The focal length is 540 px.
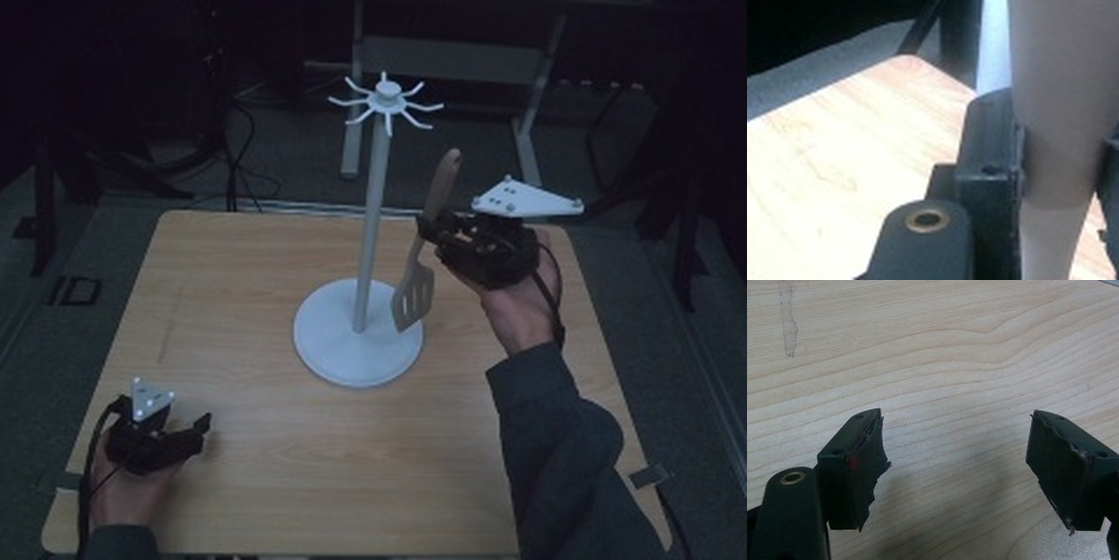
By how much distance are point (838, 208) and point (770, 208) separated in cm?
5.9

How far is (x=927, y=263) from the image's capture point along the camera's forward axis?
6.5 cm

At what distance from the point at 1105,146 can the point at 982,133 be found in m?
0.021

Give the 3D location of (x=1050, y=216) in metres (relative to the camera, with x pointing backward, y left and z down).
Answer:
(-0.098, -0.022, 0.014)

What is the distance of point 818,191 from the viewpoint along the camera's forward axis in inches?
20.70

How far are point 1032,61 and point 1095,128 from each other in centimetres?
1.6

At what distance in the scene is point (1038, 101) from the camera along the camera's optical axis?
81 millimetres

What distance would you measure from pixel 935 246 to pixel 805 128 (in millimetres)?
547

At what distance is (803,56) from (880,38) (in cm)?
31.8

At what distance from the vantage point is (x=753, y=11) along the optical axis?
1.415 m

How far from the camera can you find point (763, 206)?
51.3cm

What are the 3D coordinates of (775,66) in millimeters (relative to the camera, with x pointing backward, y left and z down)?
(-1545, 422, -204)

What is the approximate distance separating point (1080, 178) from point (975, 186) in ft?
0.081

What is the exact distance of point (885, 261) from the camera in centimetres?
6.6

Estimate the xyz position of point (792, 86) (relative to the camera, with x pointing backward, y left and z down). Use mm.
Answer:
(-1622, 394, -157)

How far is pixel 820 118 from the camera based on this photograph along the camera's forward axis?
0.610 metres

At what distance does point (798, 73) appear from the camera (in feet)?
5.485

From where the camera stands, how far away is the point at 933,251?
0.066m
